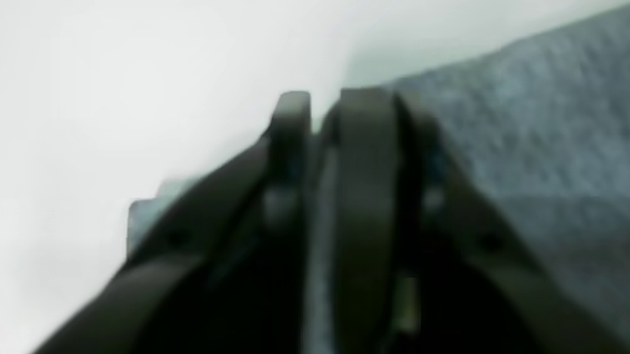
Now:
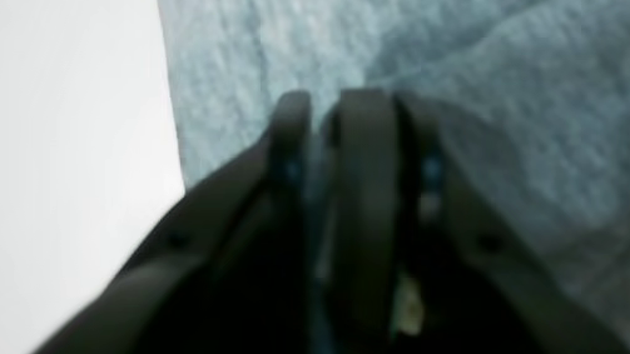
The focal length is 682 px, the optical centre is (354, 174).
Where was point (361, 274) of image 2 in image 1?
on the gripper
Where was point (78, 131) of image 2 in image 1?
out of view
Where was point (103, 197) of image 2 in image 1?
out of view
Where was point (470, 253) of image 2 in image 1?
on the gripper
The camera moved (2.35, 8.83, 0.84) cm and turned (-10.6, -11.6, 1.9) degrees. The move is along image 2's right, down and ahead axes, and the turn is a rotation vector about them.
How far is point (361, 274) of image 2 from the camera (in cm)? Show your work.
In image 1: it moves with the camera, so can't triangulate
Depth by eye: about 9.4 cm
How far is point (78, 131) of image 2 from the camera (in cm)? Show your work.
In image 1: out of view, so can't triangulate
Depth by eye: about 17.8 cm
